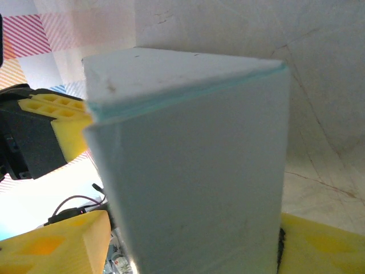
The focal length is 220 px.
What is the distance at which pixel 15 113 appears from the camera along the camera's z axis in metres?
0.15

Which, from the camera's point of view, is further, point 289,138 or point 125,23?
point 125,23

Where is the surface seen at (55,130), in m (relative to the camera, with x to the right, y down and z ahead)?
(-0.087, -0.005, 0.156)

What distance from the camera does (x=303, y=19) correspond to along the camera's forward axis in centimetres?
7.1

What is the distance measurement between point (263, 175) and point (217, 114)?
0.02 meters

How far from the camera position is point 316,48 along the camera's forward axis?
0.07 meters

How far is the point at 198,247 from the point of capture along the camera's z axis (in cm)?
6.1

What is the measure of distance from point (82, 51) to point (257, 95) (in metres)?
0.32

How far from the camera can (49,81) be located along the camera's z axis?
0.60 m

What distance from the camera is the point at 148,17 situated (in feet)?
0.47

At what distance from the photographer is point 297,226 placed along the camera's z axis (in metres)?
0.07

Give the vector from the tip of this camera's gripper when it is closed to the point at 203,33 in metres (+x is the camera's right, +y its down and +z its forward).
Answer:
(0.010, -0.086, 0.016)

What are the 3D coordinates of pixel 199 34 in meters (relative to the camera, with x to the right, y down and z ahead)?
(0.010, -0.051, 0.112)

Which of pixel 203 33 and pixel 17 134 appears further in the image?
pixel 17 134

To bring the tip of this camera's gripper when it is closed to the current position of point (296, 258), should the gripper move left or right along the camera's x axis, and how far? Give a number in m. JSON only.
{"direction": "right", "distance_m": 0.032}

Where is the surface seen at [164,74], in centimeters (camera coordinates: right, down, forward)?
(-0.4, -1.7, 6.1)

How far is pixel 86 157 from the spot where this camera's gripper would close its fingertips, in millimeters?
742

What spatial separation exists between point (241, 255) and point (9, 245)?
0.07 meters

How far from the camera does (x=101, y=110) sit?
43 mm

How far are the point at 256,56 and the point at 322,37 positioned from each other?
0.083 feet

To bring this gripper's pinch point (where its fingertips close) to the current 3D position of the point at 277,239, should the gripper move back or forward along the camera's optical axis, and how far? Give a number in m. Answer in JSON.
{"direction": "back", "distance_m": 0.021}

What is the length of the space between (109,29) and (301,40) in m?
0.18

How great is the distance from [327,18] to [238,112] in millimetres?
45

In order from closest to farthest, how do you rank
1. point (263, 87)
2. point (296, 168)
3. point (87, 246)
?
1. point (263, 87)
2. point (87, 246)
3. point (296, 168)

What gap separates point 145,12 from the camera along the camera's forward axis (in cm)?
14.3

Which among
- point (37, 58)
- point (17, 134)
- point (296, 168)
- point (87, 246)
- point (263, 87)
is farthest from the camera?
point (37, 58)
